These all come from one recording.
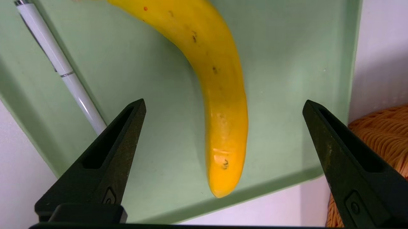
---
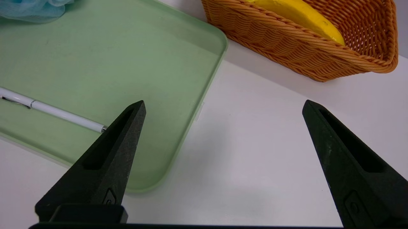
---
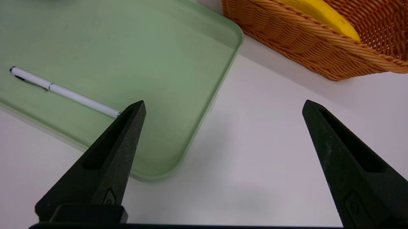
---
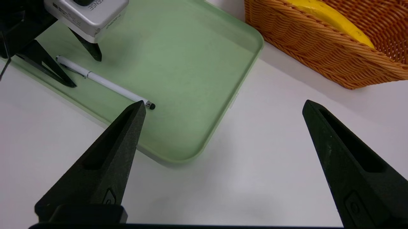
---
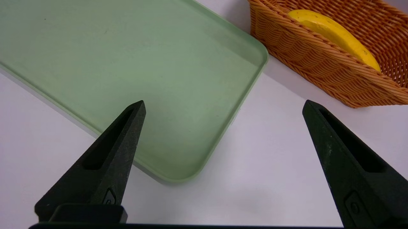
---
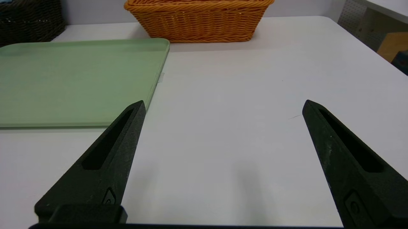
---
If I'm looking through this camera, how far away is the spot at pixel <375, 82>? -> Depth: 315 millimeters.
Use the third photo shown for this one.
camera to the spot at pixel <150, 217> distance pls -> Looks like 205 millimeters.
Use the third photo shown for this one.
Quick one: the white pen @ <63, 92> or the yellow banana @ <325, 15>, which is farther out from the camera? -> The yellow banana is the more distant one.
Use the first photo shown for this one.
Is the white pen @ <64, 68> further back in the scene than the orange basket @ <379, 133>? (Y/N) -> N.
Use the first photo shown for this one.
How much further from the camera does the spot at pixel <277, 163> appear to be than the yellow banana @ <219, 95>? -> 85 millimeters.
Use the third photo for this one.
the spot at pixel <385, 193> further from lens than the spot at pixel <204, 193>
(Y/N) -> N.
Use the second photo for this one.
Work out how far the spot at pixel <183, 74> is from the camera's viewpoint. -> Depth: 290 millimeters.
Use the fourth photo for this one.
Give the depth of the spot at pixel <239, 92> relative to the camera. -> The spot at pixel <239, 92> sits about 298 millimeters away.
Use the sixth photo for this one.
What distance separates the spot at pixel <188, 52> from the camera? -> I'd say 420 millimeters.
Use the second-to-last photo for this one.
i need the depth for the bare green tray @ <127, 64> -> Approximately 280 millimeters.
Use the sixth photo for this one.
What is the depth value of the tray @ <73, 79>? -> Its depth is about 356 millimeters.
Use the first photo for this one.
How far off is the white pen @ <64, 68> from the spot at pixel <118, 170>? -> About 97 millimeters apart.
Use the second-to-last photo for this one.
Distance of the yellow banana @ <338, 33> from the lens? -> 342 millimeters or so.
